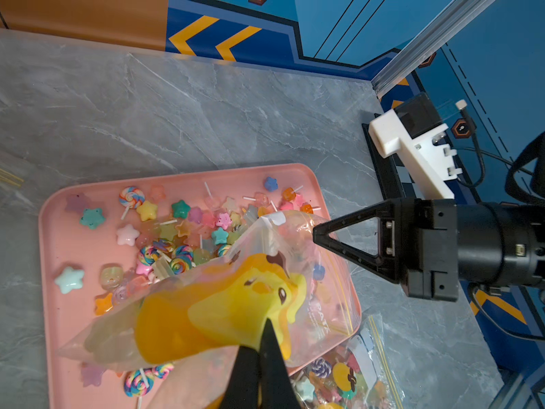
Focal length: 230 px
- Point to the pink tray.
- x=56, y=247
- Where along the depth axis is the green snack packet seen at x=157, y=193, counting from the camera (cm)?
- I can't spot any green snack packet.
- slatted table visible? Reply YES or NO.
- NO
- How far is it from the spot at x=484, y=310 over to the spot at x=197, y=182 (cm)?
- I'd say 70 cm.
